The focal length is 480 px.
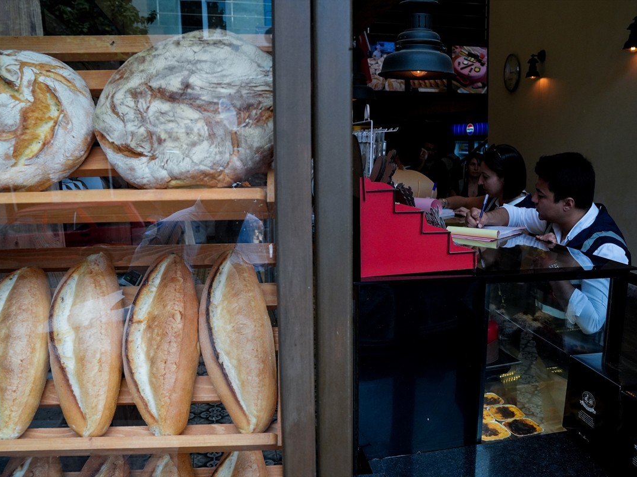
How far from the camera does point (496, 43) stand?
7.24 meters

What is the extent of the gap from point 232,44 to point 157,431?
758 millimetres

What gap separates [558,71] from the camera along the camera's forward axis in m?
5.74

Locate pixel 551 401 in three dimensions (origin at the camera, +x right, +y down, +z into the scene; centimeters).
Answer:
(76, 53, 156)

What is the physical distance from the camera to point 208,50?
0.88 metres

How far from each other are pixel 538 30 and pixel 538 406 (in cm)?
596

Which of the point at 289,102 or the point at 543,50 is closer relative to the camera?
the point at 289,102

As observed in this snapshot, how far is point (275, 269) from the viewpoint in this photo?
84 cm

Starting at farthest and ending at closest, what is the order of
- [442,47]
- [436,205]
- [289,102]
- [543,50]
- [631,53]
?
[543,50] > [631,53] > [442,47] > [436,205] > [289,102]

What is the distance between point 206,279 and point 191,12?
21.0 inches

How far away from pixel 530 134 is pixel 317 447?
257 inches

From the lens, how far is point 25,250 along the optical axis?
1.05 meters

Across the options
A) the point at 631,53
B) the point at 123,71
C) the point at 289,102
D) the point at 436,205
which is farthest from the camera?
the point at 631,53

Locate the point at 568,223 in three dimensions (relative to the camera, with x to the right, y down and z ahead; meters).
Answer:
(1.19, -0.07, 2.28)

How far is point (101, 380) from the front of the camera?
3.16 ft

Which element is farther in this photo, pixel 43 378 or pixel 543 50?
pixel 543 50

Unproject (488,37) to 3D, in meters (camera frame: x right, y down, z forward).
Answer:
(2.68, -3.16, 7.51)

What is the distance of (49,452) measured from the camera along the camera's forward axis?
3.06ft

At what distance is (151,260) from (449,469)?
40.1 inches

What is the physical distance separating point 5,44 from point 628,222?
518 cm

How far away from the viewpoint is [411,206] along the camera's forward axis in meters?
1.34

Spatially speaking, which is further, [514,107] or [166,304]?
[514,107]

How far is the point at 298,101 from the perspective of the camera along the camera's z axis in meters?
0.77
